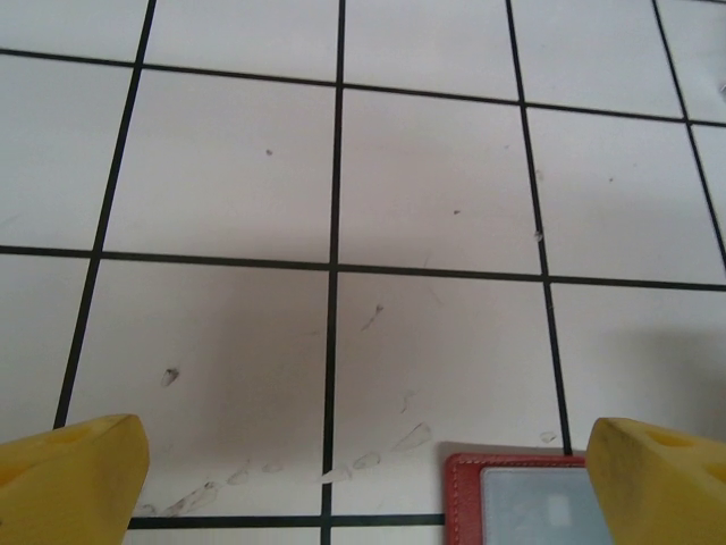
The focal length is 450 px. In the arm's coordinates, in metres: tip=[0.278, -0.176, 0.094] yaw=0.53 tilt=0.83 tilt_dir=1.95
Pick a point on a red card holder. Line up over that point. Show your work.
Red card holder: pixel (462, 471)
Spot straight below the gripper: (329, 439)
Offset right in the image ≈ 0.053 m
Offset up in the image ≈ -0.011 m
Image right, in the arm's axes = (cos(yaw), sin(yaw)) = (cos(0.53), sin(0.53)) = (0.863, 0.506)
Image up, in the arm's axes = (-sin(yaw), cos(yaw)) = (-0.506, 0.863)
Move = offset right × image right + offset up × image up = 0.053 × (0.863, 0.506) + (-0.011) × (-0.506, 0.863) = (0.051, 0.017) m
Goal = tip + move = (0.278, -0.176) + (0.051, 0.017) = (0.329, -0.159) m
Distance to move = √(0.051² + 0.017²) = 0.054 m
Already lined up (within 0.02 m)? 0.054 ≥ 0.02, so no
